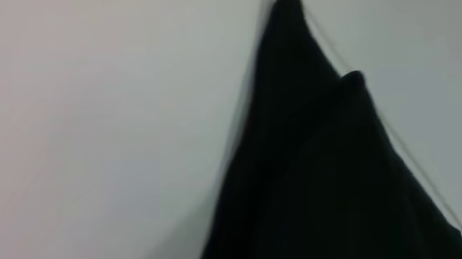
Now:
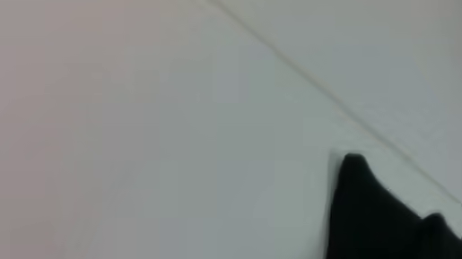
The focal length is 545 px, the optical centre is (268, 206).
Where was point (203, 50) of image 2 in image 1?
out of view
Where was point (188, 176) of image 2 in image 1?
out of view
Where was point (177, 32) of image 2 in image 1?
out of view
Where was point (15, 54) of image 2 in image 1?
out of view
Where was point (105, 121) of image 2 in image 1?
out of view
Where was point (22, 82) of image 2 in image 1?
out of view
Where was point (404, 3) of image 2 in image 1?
out of view
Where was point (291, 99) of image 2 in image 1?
out of view
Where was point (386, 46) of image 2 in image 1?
out of view
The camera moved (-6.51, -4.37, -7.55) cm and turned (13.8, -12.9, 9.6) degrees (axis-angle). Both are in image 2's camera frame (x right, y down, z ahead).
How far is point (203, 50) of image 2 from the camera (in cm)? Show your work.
Same point in image 1: out of view, so can't triangulate
Depth: about 29.2 cm
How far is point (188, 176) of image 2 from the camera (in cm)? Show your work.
Same point in image 1: out of view, so can't triangulate
Depth: about 24.0 cm
